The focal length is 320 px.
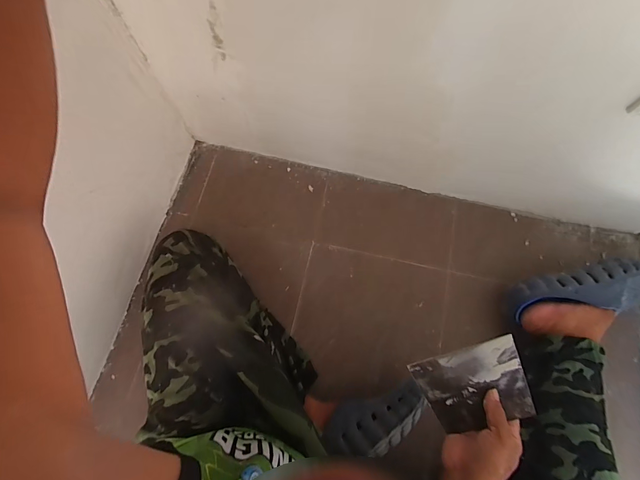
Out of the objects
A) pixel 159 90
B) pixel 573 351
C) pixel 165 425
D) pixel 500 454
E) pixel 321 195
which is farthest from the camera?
pixel 321 195

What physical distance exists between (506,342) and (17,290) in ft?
1.81

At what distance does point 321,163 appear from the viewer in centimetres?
81.5

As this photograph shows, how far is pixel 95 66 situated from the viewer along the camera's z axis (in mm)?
497

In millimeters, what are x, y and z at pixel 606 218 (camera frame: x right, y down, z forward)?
(694, -51, 773)

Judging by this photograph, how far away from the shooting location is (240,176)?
817 mm

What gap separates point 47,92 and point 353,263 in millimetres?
581

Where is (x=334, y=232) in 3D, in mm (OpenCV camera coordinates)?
(35, -19, 759)

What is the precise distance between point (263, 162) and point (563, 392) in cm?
77.2

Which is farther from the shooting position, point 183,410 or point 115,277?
point 115,277

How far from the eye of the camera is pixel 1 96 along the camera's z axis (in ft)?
0.78

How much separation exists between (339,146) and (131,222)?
49.9 centimetres

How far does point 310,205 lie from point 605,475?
689 mm

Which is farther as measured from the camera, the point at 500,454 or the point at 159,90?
the point at 159,90

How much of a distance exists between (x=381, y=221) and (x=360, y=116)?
0.25 m

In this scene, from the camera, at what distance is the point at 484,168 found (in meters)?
0.69

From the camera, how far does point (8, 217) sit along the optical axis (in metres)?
0.23

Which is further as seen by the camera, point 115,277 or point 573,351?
point 115,277

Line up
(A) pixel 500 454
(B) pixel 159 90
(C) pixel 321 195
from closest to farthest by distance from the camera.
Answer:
1. (A) pixel 500 454
2. (B) pixel 159 90
3. (C) pixel 321 195

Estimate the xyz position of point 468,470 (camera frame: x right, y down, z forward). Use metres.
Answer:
(0.183, 0.286, 0.395)

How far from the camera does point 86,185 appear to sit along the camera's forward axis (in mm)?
534

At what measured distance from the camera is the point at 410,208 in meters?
0.76

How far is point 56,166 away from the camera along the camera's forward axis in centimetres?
47.7
